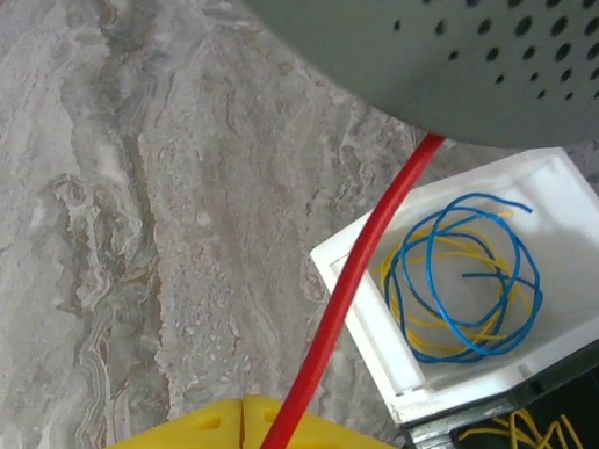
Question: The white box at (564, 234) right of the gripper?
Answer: yes

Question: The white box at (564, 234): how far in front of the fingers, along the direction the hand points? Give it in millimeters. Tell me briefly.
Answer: The white box at (564, 234): 219 millimeters.

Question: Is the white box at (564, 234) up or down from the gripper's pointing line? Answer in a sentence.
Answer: Go down.

